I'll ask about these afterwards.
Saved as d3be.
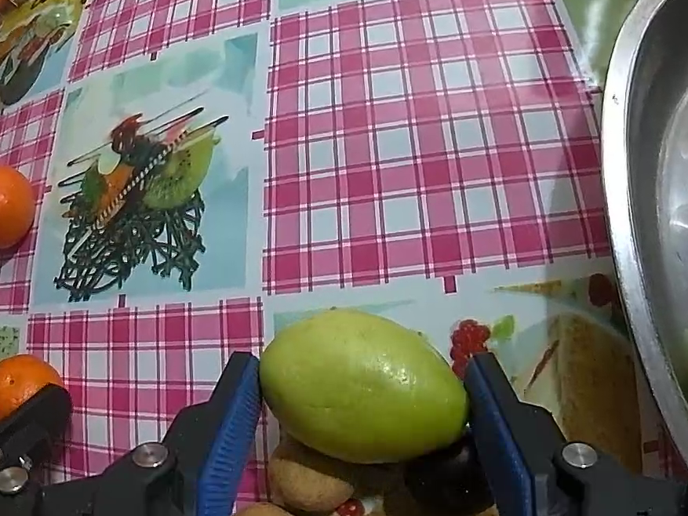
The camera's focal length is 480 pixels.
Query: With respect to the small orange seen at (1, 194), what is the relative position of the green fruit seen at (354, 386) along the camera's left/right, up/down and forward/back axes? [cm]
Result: right 16.1 centimeters, then down 5.4 centimeters, then back 6.8 centimeters
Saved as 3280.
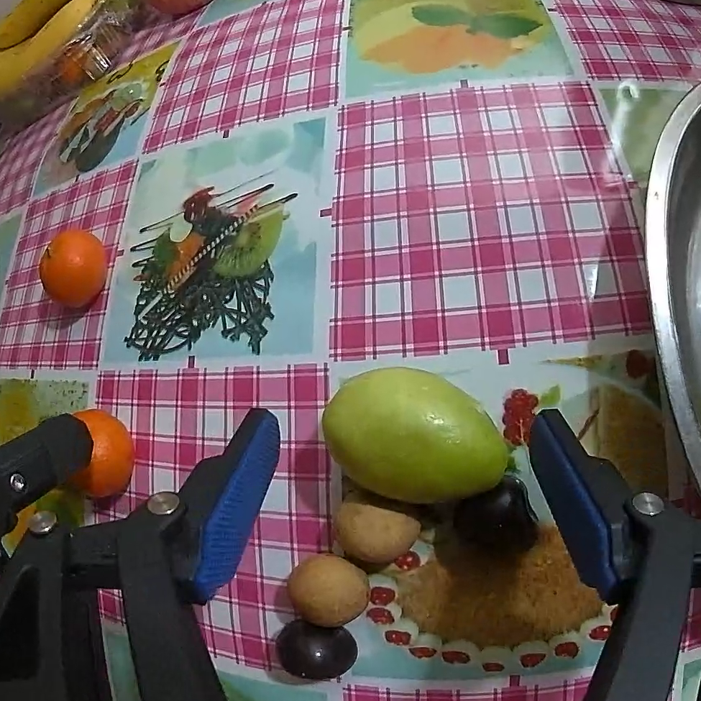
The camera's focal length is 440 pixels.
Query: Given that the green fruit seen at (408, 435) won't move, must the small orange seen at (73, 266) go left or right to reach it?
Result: right
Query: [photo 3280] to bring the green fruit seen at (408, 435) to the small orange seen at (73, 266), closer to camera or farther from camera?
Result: farther
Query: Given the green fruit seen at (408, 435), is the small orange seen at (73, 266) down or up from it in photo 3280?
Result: up
